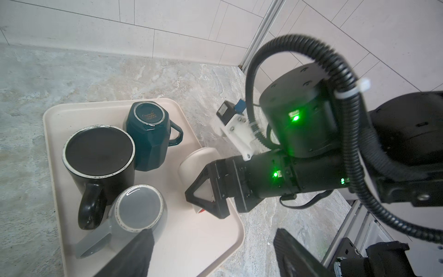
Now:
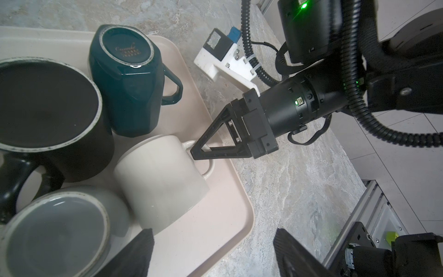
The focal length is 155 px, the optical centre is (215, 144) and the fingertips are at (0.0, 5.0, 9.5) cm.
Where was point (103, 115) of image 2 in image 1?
[134, 156]
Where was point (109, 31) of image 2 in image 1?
[139, 106]
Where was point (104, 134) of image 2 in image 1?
[132, 168]
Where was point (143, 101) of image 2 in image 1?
[157, 145]
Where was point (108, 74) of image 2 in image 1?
[136, 130]
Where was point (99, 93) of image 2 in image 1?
[133, 143]
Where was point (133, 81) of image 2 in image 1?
[151, 133]
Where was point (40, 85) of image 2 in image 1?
[102, 140]
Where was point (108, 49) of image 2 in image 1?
[138, 116]
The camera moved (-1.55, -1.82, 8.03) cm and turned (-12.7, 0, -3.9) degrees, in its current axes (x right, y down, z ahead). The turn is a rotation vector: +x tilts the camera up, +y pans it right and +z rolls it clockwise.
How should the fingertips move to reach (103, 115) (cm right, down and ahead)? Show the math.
In image 1: (134, 156)
Lens distortion: small
Corrected for the turn = (134, 156) rotated by (12.7, 0, 3.9) degrees = (134, 116)
Disparity in x = 134 - 103 = 31 px
Pixels from centre = 134 - 215 = -81 px
Depth = (focal length * move right - pixels from centre * move ahead) / disparity = (155 * (-1.55) - (-81) * 8.03) / 31 = (-240.25 - (-650.43)) / 31 = 410.18 / 31 = 13.2 cm
Right of the camera = (x - centre x) * depth / focal length = (103 - 215) * 13.2 / 155 = -9.5 cm
Down from the camera = (y - centre y) * depth / focal length = (115 - 144) * 13.2 / 155 = -2.5 cm
From the fingertips = (right, down, depth) - fingertips = (-9.5, -2.5, 13.2) - (0.0, 5.0, 9.5) = (-9.5, -7.5, 3.7) cm
Would the fingertips close on that exact spot? no
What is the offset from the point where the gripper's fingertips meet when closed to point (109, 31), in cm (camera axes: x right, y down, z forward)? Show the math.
In image 1: (139, 106)
Lens distortion: small, but non-square pixels can throw off triangulation
Estimated depth ≈ 14.4 cm
Right of the camera ≈ -9.8 cm
Down from the camera ≈ -9.9 cm
From the fingertips = (right, down, depth) - fingertips = (-9.8, -9.9, 14.4) - (0.0, 5.0, 9.5) = (-9.8, -14.9, 4.9) cm
Would the fingertips close on that exact spot? no
